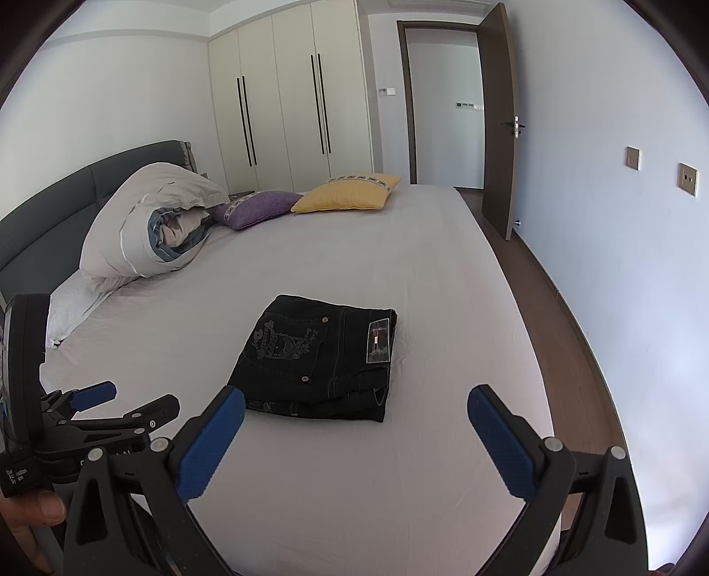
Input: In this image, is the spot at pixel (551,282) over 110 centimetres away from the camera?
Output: Yes
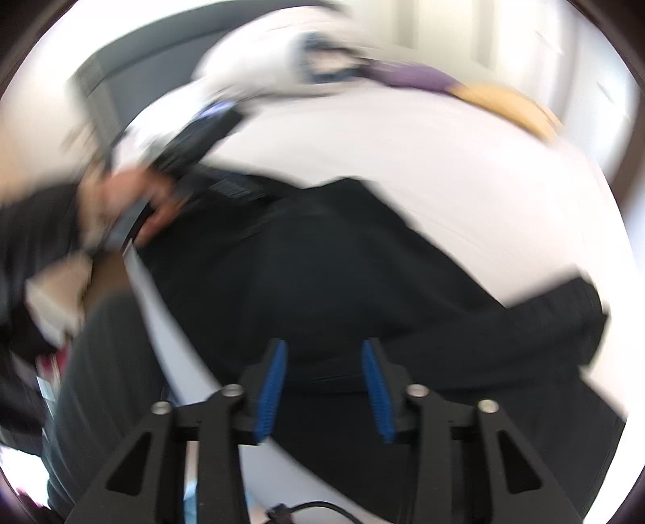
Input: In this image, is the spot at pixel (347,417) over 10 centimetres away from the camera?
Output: Yes
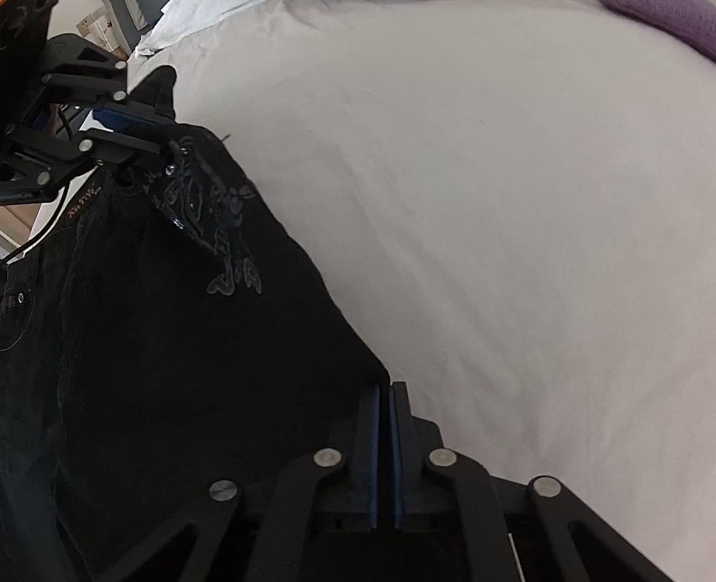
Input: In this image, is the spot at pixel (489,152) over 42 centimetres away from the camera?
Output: No
